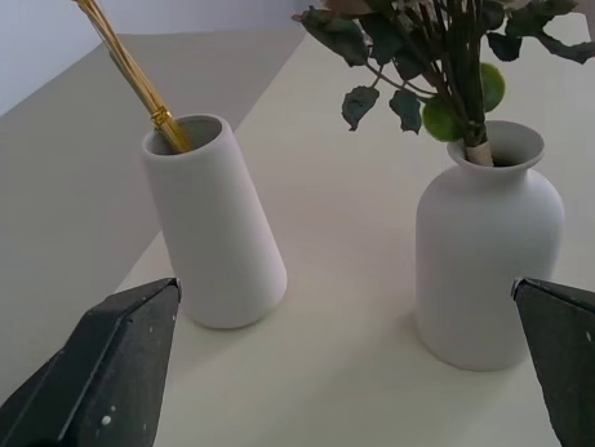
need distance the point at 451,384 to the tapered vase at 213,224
17.8cm
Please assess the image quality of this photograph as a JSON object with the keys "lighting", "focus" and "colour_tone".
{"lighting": "soft and somewhat dim, with faint shadows", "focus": "slightly soft, but the main objects are clearly discernible", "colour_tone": "muted"}
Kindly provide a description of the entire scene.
Two pale, matte vases stand on a light-coloured surface, viewed at a tilt. The vase on the left is a plain tapering form holding a bundle of golden stalks, while the one on the right has rounded shoulders and a short neck and holds an arrangement with dark green leaves and round green elements. The dark jaws of a gripper are visible at the lower left and lower right edges.
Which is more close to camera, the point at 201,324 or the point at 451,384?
the point at 451,384
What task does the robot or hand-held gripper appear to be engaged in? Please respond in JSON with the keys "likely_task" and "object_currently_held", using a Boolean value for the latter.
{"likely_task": "approaching items on a pale surface, possibly to grasp or rearrange them", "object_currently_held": false}
